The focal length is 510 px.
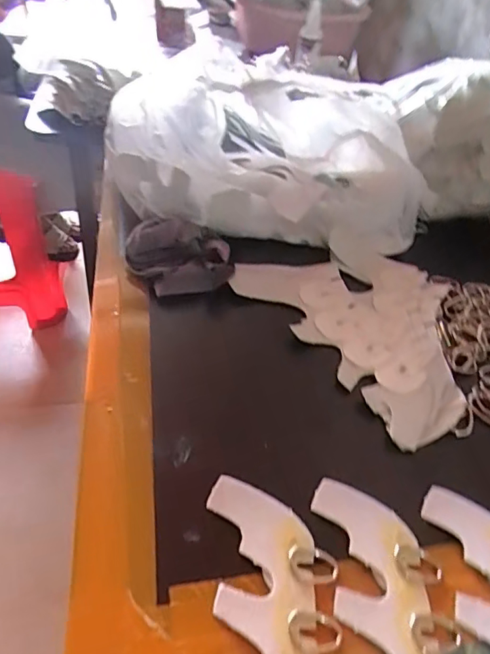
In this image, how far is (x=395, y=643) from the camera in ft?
0.867

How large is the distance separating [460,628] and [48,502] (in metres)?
1.036

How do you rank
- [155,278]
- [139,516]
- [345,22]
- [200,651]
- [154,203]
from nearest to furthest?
[200,651], [139,516], [155,278], [154,203], [345,22]

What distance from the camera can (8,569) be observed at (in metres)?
1.061

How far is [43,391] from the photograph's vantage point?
4.242 feet

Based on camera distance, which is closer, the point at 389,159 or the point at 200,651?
the point at 200,651

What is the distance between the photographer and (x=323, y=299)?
46.1 cm

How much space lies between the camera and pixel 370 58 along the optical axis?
1.271 m

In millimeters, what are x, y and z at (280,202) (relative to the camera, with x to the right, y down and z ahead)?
(34, -121, 503)

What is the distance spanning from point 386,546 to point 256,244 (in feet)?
1.025

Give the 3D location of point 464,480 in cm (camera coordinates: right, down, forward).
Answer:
(15.1, 10.6, 35.6)

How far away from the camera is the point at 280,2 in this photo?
41.18 inches

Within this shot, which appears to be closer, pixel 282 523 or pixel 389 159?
pixel 282 523

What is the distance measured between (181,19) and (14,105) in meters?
0.401

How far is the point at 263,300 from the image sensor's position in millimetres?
455

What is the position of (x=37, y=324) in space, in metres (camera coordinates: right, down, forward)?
(-0.577, -0.006, 1.432)

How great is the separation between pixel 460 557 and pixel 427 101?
0.477m

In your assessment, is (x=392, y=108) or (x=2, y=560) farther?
(x=2, y=560)

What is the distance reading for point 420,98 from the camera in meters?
0.581

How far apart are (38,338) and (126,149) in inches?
38.76

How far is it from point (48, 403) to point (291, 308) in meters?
1.002

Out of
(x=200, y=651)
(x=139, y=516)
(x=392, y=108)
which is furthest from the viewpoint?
(x=392, y=108)

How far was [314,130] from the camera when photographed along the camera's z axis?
0.565m
